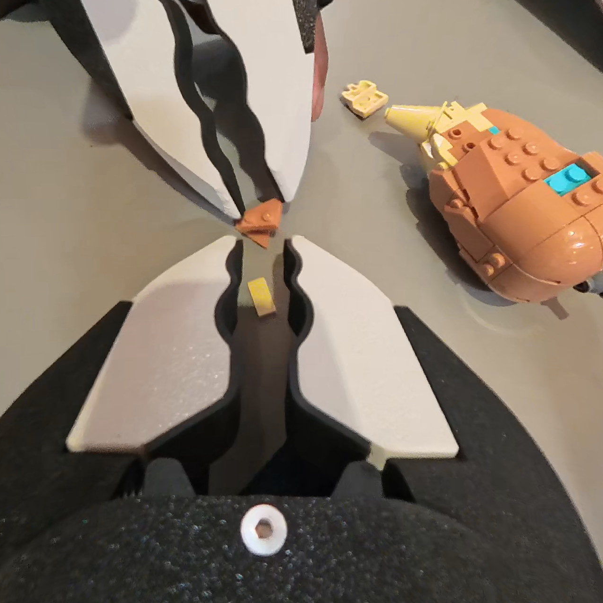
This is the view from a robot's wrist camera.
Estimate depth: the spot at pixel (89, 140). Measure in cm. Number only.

18

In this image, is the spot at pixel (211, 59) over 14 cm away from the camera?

Yes

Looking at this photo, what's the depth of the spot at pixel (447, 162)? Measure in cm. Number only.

15

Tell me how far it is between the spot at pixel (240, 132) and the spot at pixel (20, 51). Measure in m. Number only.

0.15

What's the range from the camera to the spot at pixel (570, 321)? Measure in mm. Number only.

165

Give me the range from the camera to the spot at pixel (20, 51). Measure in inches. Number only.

8

